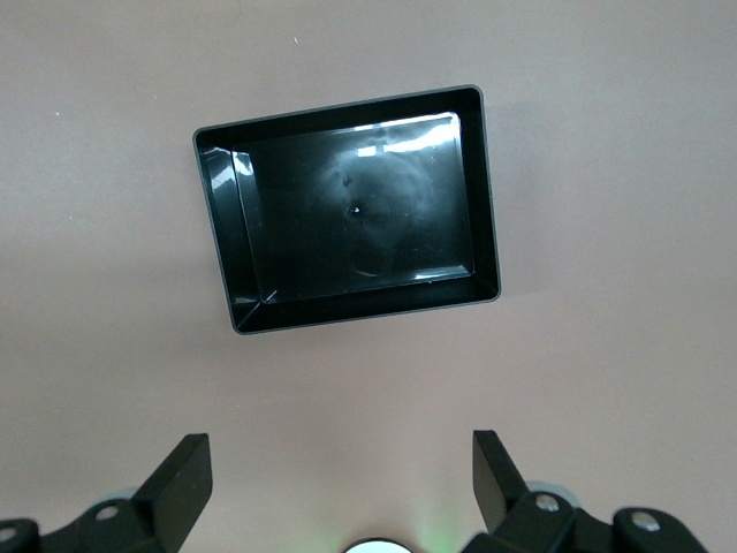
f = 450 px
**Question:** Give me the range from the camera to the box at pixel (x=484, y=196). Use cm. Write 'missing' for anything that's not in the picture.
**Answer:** 53.3 centimeters

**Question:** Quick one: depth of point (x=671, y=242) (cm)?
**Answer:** 59.3 centimeters

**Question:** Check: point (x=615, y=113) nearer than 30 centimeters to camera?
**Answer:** nope

